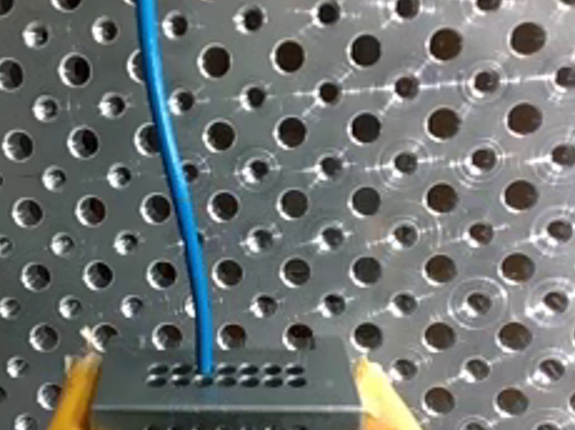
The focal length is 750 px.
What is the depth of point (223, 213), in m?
0.220
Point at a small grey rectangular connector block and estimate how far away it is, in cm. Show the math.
Location: (266, 413)
Edge pixels: (93, 411), (358, 402)
Apparent size = sqrt((358 - 93)^2 + (411 - 402)^2) = 265 px
Real size ≈ 4.1 cm
Depth = focal length * real size / apparent size = 750 * 4.1 / 265 = 11.6 cm
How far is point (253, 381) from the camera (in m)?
0.122
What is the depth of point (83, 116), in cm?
21.6
